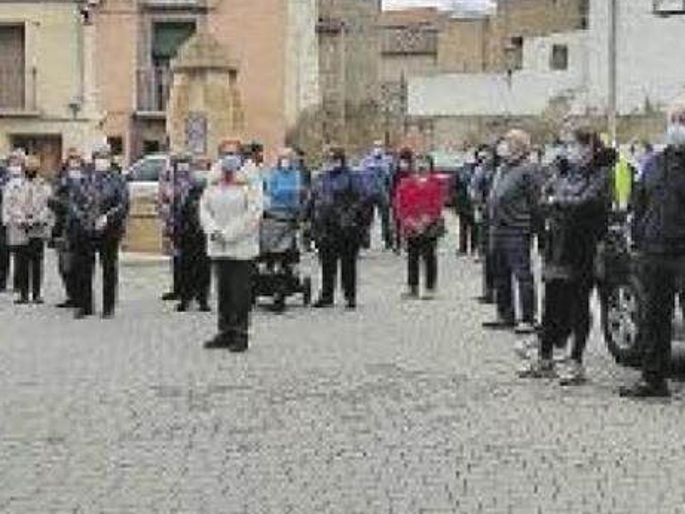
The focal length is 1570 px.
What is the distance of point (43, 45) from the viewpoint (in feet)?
140

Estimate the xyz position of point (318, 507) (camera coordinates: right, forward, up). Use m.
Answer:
(-0.11, 7.14, -1.13)

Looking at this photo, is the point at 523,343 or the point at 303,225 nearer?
the point at 523,343

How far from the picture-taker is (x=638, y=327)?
36.2 feet

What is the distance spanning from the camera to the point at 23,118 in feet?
140

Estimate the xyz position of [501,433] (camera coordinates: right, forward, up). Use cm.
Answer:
(90, 902, -100)

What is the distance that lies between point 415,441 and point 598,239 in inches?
110

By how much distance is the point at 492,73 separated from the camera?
67.0m

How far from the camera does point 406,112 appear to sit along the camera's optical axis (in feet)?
212

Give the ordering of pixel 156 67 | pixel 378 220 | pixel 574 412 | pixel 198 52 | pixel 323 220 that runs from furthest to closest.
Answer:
pixel 156 67 → pixel 378 220 → pixel 198 52 → pixel 323 220 → pixel 574 412

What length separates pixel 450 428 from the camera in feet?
30.0

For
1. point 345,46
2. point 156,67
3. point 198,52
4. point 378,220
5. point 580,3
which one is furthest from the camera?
point 580,3

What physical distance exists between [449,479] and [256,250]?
5.24 meters

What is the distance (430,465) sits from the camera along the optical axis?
8.10 meters

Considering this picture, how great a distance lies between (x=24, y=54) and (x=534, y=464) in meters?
36.7

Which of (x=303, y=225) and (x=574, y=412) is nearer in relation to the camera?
(x=574, y=412)

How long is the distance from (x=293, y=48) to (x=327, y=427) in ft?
121

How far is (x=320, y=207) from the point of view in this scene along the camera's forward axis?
16026 mm

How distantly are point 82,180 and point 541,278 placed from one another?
552cm

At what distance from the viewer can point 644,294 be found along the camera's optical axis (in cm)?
1014

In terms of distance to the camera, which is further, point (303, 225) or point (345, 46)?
point (345, 46)

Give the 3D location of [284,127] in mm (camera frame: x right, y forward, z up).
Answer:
(-1649, 44691, 3701)

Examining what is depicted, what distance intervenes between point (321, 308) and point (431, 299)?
155 cm
